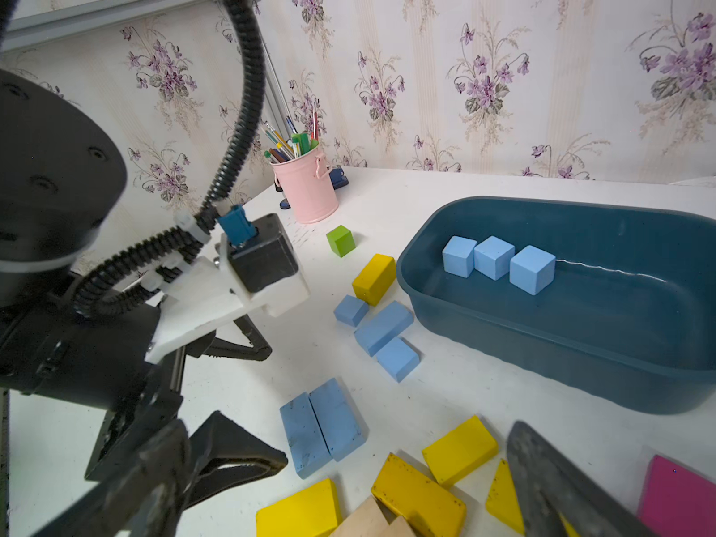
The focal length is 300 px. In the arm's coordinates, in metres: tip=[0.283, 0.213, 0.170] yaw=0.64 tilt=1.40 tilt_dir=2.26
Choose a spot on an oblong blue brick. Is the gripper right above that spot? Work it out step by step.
Oblong blue brick: at (343, 433)
Going straight down, the gripper lands: below the picture
Error right in the picture ~ -0.051 m
Error up in the picture ~ 0.079 m
Picture right, in the arm's axes = (cos(yaw), sin(yaw)) = (cos(0.64), sin(0.64)) = (0.802, 0.597)
Picture up, in the arm's axes = (-sin(yaw), cos(yaw)) = (-0.597, 0.802)
Move = error right * picture right + error up * picture up = -0.051 * (0.802, 0.597) + 0.079 * (-0.597, 0.802) = (-0.088, 0.033) m
Target = tip + move = (0.283, 0.213) + (-0.088, 0.033) = (0.195, 0.246) m
Distance to move = sqrt((-0.088)**2 + 0.033**2) = 0.094 m
Lined up (within 0.02 m)? 0.094 >= 0.02, so no
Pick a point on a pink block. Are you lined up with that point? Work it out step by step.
Pink block: at (683, 500)
Going straight down, the gripper lands: below the picture
Error right in the picture ~ 0.152 m
Error up in the picture ~ 0.018 m
Picture right, in the arm's axes = (cos(yaw), sin(yaw)) = (cos(0.64), sin(0.64)) = (0.802, 0.597)
Picture up, in the arm's axes = (-sin(yaw), cos(yaw)) = (-0.597, 0.802)
Move = error right * picture right + error up * picture up = 0.152 * (0.802, 0.597) + 0.018 * (-0.597, 0.802) = (0.111, 0.105) m
Target = tip + move = (0.283, 0.213) + (0.111, 0.105) = (0.394, 0.318) m
Distance to move = sqrt(0.111**2 + 0.105**2) = 0.153 m
Lined up (within 0.02 m)? 0.153 >= 0.02, so no
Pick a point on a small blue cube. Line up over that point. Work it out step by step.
Small blue cube: at (533, 263)
Going straight down, the gripper lands: below the picture
Error right in the picture ~ 0.154 m
Error up in the picture ~ 0.204 m
Picture right, in the arm's axes = (cos(yaw), sin(yaw)) = (cos(0.64), sin(0.64)) = (0.802, 0.597)
Picture up, in the arm's axes = (-sin(yaw), cos(yaw)) = (-0.597, 0.802)
Move = error right * picture right + error up * picture up = 0.154 * (0.802, 0.597) + 0.204 * (-0.597, 0.802) = (0.002, 0.256) m
Target = tip + move = (0.283, 0.213) + (0.002, 0.256) = (0.285, 0.469) m
Distance to move = sqrt(0.002**2 + 0.256**2) = 0.256 m
Lined up before the move (within 0.02 m)? 0.256 >= 0.02, so no
